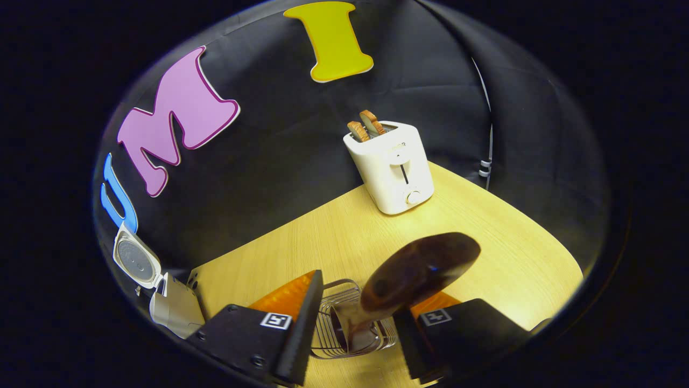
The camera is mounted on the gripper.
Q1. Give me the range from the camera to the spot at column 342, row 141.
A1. It's about 39.9cm away.

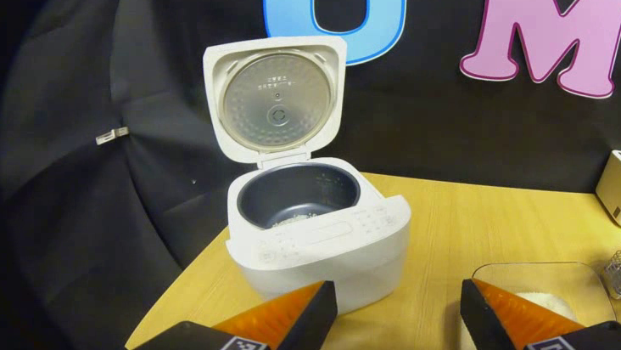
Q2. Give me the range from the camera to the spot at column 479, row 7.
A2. It's about 31.4cm away.

